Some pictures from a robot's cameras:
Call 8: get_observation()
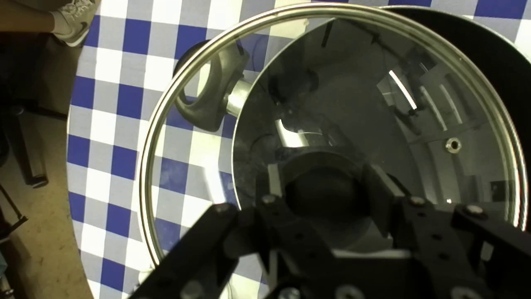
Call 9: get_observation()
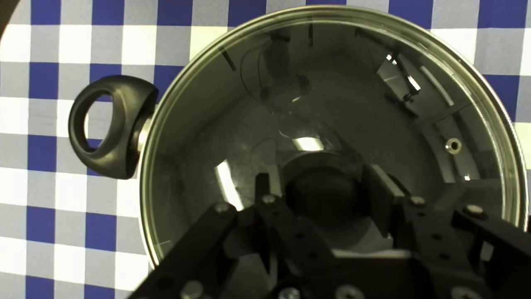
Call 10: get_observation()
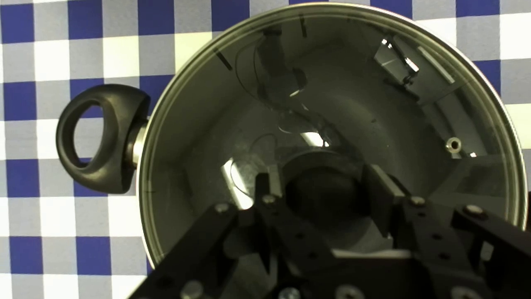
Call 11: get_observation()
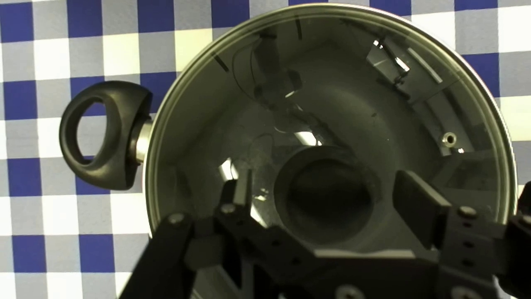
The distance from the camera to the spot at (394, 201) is 7 in.
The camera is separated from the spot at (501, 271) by 5 in.
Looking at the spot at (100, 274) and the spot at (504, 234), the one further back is the spot at (100, 274).
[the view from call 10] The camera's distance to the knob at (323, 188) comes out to 6 in.
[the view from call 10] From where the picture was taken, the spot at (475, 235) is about 4 in away.
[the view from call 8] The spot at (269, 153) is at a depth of 9 in.
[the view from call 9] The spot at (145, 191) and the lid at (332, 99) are 6 in apart.
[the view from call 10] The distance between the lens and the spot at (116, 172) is 9 in.
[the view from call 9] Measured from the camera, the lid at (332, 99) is 8 in away.
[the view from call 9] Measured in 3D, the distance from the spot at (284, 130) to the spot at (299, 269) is 6 in.
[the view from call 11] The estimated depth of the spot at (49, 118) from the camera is 14 in.
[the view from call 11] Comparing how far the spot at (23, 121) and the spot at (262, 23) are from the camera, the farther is the spot at (23, 121).
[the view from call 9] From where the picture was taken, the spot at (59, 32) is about 14 in away.
